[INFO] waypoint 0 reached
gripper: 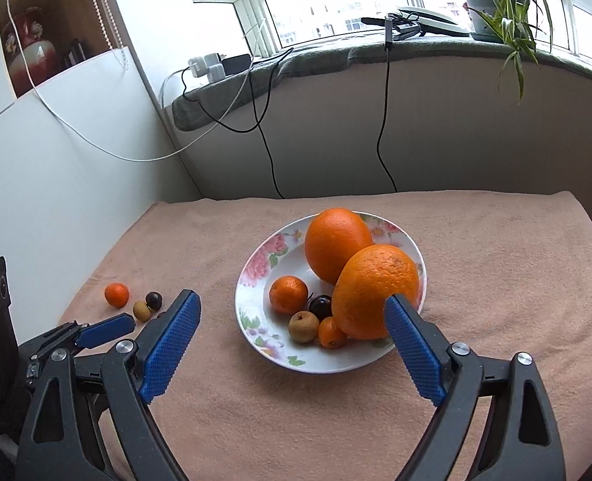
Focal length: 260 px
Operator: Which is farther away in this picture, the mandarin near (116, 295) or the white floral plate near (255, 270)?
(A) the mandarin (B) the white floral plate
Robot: A
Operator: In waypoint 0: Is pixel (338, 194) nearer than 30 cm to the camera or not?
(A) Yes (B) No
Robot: B
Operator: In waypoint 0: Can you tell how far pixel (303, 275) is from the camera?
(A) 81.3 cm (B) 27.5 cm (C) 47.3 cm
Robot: B
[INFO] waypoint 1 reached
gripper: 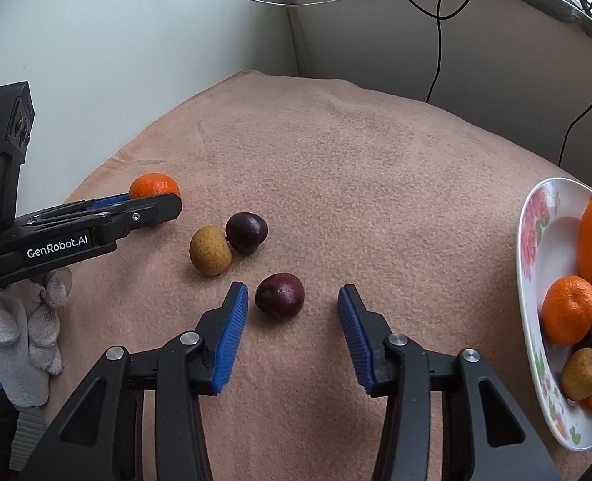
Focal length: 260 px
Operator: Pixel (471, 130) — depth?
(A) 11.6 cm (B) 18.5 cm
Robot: B
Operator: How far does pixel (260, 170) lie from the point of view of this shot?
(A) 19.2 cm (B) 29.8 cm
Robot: A
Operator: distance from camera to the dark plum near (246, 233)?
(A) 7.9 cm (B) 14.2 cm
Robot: B
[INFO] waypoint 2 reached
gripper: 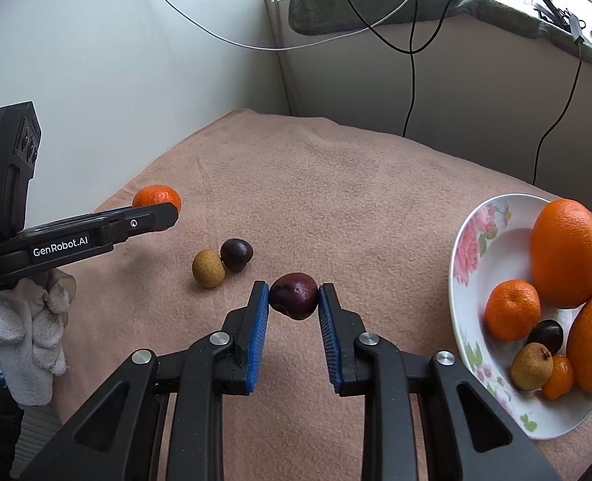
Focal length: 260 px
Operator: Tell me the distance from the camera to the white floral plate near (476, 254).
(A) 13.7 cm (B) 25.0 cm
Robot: A
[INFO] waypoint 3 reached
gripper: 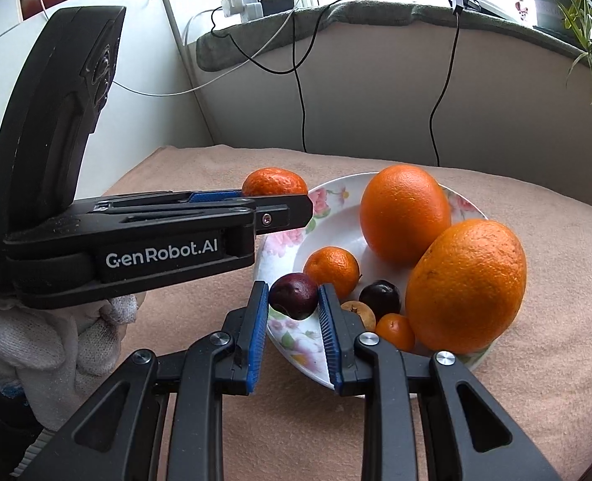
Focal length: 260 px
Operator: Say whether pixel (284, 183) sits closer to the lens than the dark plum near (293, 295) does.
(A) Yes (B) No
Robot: B
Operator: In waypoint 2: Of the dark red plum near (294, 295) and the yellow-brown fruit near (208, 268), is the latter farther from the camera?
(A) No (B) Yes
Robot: B
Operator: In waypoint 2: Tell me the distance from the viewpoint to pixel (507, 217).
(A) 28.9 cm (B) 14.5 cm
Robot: B
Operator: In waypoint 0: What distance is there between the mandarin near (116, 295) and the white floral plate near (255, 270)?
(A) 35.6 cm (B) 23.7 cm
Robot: B
